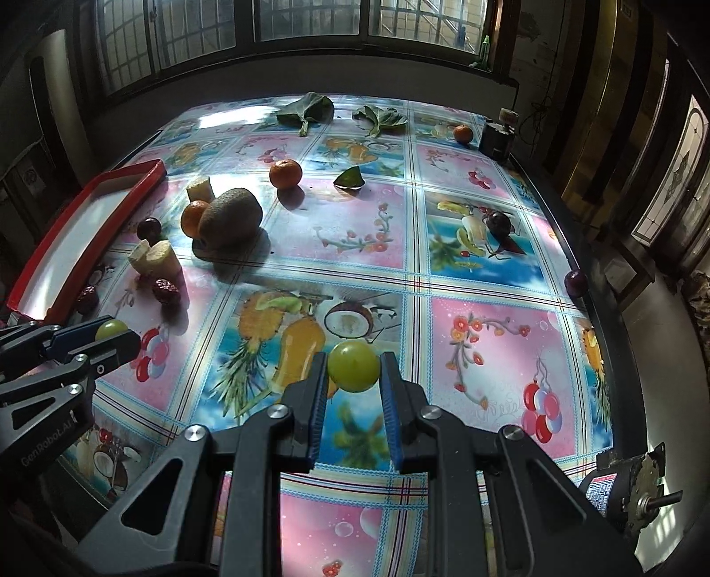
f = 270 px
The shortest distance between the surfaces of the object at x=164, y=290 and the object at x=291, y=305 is 6 cm.
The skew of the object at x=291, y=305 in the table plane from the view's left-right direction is 2 degrees.
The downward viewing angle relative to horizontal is 52 degrees.
